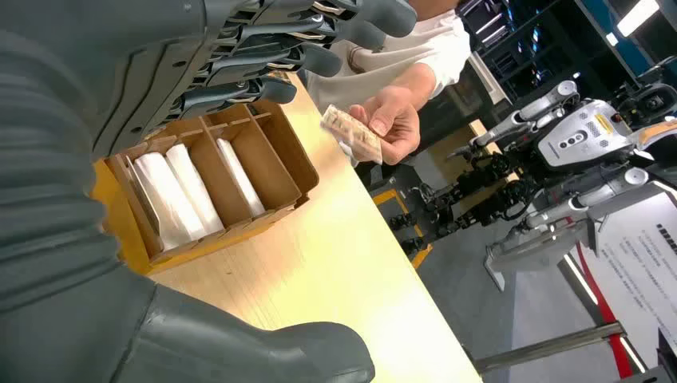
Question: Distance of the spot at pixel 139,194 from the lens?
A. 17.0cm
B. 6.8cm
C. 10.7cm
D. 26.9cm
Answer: D.

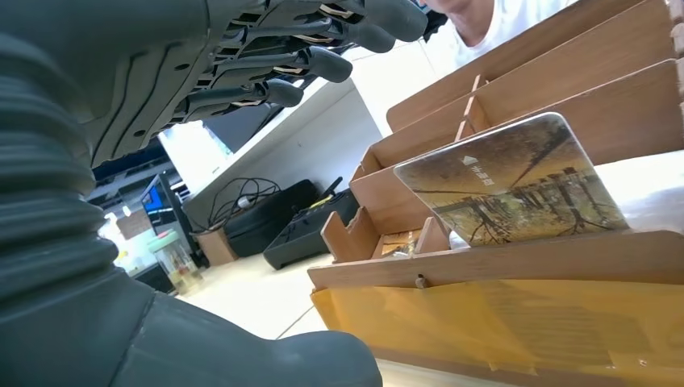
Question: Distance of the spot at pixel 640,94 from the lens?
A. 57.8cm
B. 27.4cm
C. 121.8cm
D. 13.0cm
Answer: D.

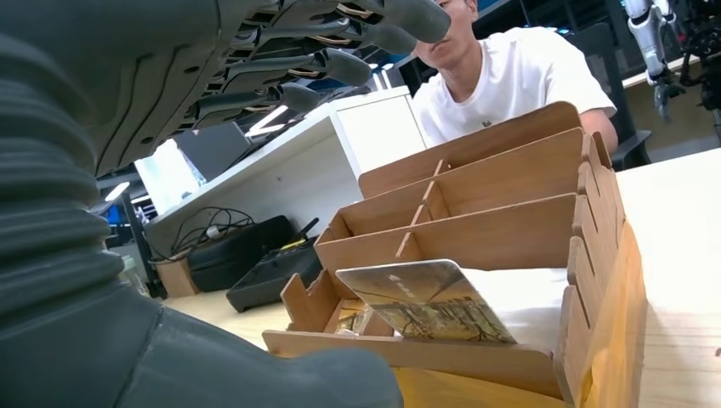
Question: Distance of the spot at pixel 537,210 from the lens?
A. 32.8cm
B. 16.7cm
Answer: B.

